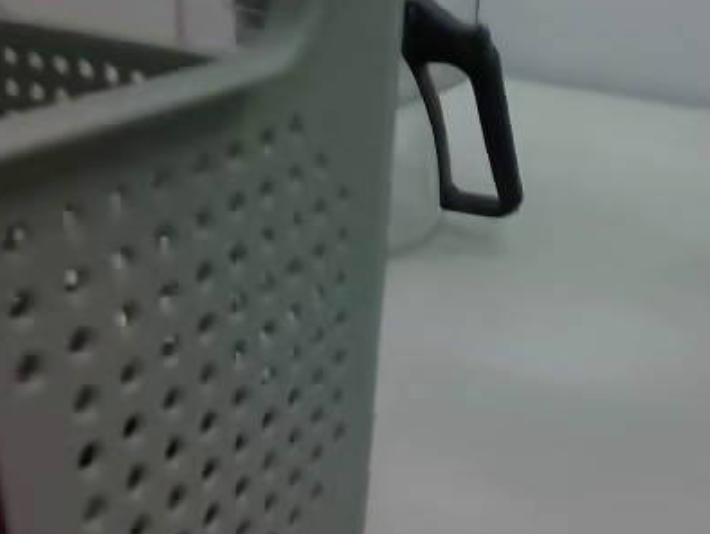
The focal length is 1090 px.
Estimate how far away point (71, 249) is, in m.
0.163
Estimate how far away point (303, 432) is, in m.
0.245
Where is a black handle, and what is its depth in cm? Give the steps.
Position in the image: (436, 38)
Opposite edges: (439, 6), (492, 217)
Apparent size = √((492 - 439)² + (217 - 6)²) = 218 px
Actual size ≈ 10.3 cm
Depth = focal length · actual size / apparent size = 1090 · 10.3 / 218 = 51.5 cm
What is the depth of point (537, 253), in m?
0.539
